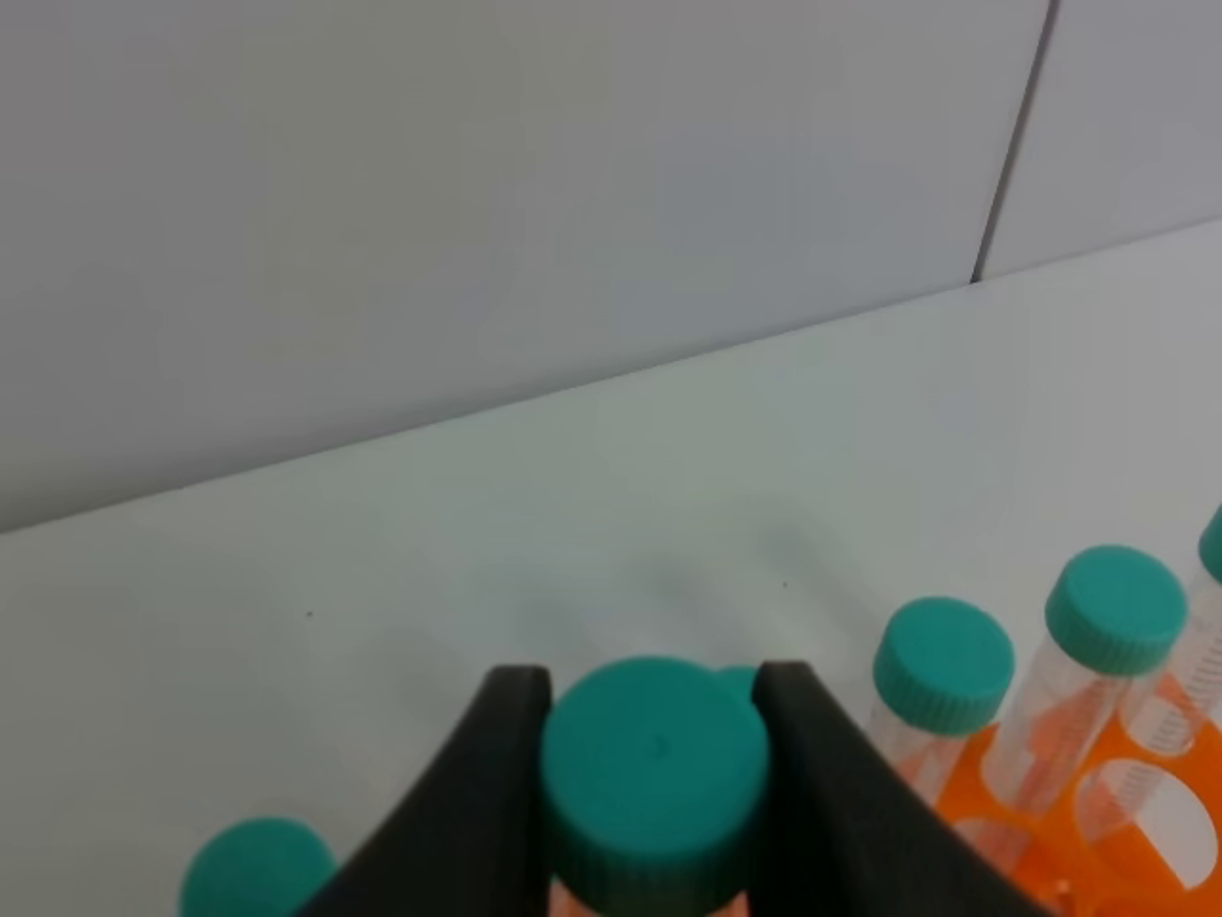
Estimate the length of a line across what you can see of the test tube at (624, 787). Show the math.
Physical size ≈ 1.9 cm
Endpoints: (543, 787), (768, 787)
Apparent size = 768 - 543 = 225 px
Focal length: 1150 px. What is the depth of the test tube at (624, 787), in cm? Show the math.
Depth = focal length × physical size / apparent size = 1150 × 1.9 / 225 = 9.7 cm
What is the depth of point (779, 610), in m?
0.35
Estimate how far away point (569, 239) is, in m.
0.38
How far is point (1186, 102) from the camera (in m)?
0.46
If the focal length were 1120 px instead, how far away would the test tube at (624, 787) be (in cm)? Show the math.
Depth = focal length × physical size / apparent size = 1120 × 1.9 / 225 = 9.5 cm
